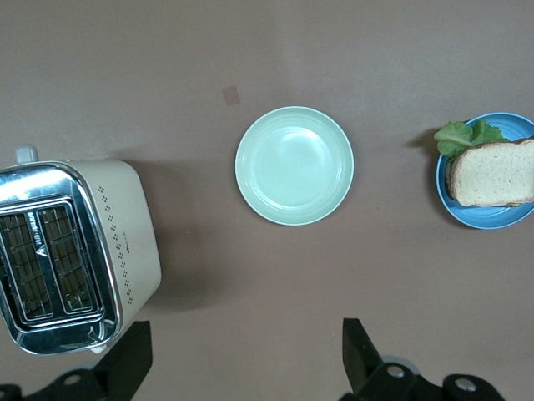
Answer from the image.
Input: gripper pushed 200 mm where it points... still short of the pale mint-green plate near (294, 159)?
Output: Yes
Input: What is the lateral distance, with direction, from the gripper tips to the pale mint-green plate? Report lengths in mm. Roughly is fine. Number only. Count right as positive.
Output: +52
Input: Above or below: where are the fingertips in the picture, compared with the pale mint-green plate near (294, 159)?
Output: Below
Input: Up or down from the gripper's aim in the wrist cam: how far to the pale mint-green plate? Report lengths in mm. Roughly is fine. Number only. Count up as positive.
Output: +105
